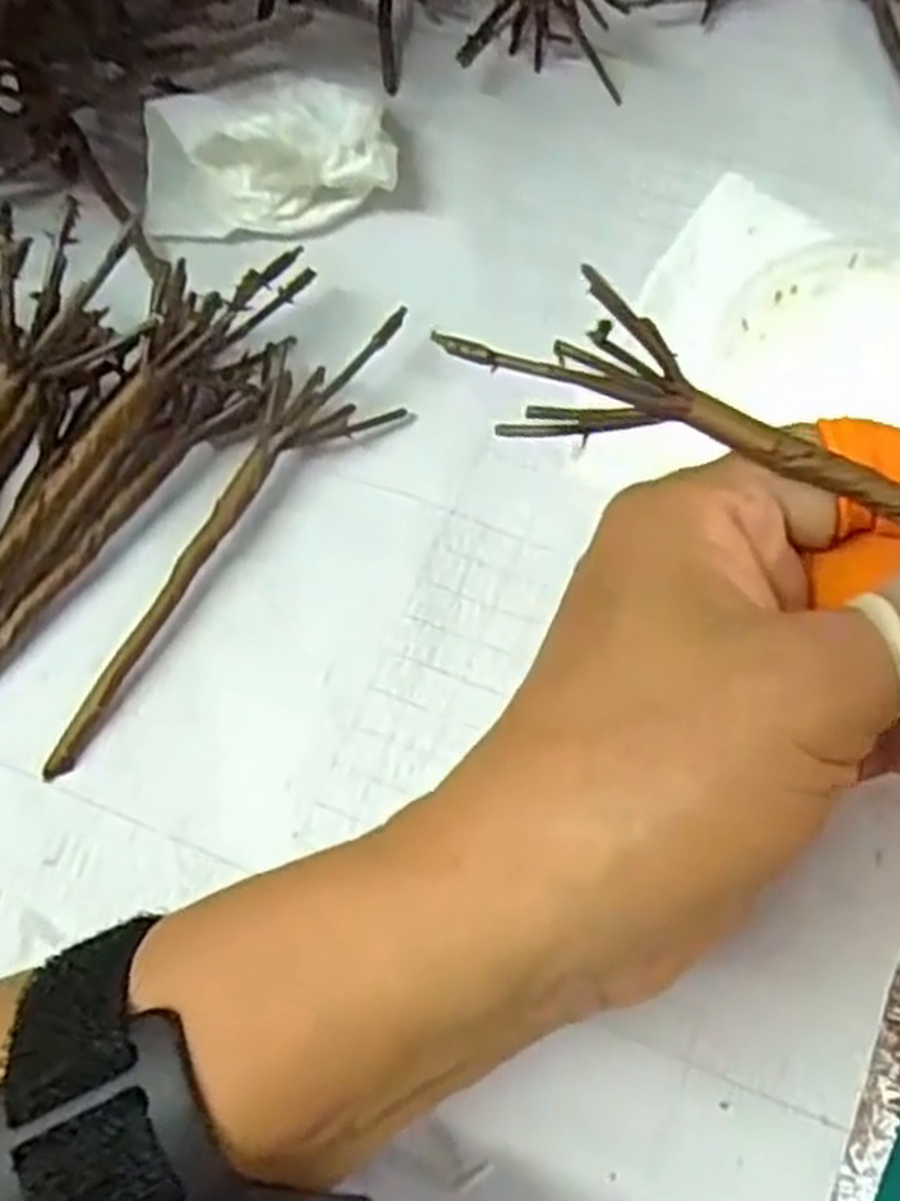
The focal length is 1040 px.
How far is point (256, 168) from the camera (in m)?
0.28
